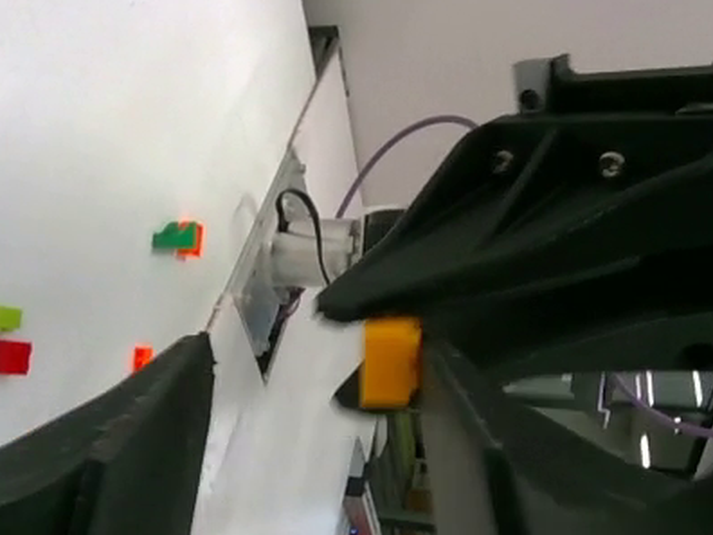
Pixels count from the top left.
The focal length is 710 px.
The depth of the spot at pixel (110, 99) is 40 cm.
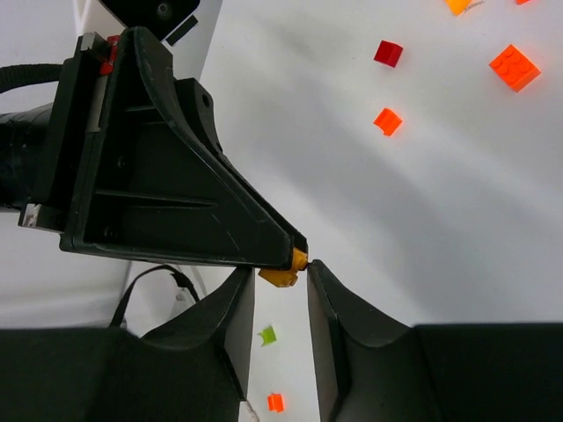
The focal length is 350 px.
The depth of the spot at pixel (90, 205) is 13 cm.
